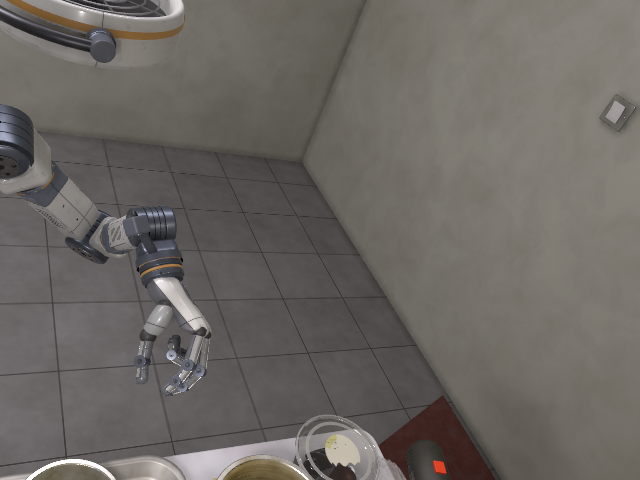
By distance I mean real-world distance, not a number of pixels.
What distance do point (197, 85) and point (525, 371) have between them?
2042 millimetres

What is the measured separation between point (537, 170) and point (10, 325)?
185.2 cm

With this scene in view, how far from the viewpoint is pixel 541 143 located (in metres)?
2.04

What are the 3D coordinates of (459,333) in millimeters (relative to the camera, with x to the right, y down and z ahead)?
(561, 376, 2353)

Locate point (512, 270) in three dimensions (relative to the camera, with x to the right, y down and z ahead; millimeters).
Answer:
(702, 111, 2133)

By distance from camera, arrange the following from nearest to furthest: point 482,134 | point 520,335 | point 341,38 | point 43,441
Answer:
point 43,441, point 520,335, point 482,134, point 341,38

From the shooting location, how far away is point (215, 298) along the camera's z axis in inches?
92.39

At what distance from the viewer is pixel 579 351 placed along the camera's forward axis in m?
1.89

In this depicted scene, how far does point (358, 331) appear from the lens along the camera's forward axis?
2.50 metres

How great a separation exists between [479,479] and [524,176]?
1.10 m

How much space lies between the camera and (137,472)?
874mm

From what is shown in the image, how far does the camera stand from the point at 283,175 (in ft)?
10.94

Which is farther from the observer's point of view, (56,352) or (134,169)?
(134,169)

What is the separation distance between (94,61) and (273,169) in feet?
8.25

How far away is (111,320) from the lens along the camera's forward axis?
2.07 m

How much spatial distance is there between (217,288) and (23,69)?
1328 mm

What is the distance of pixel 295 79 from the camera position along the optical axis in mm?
3153

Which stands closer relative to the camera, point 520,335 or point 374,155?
point 520,335

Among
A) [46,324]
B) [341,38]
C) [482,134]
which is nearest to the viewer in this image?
[46,324]

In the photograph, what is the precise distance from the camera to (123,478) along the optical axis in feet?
2.84

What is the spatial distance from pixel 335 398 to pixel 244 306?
0.53m

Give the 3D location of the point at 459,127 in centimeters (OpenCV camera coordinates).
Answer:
(57.1, -46.0, 239.4)

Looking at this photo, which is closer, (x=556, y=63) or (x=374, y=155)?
(x=556, y=63)
